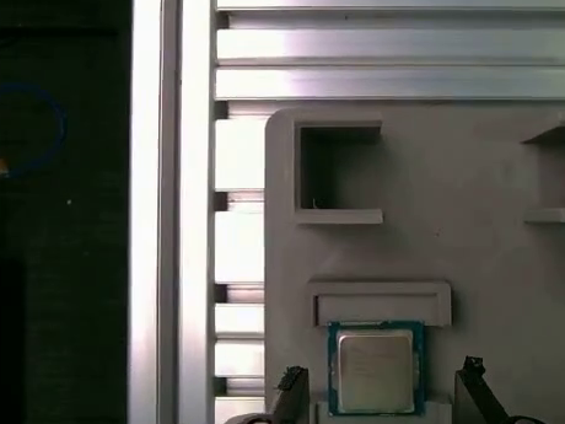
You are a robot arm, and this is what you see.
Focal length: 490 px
Question: For my lab report, what is the width of the small square silvery-grey metal cpu at pixel [375, 375]? Round it.
Answer: 4cm

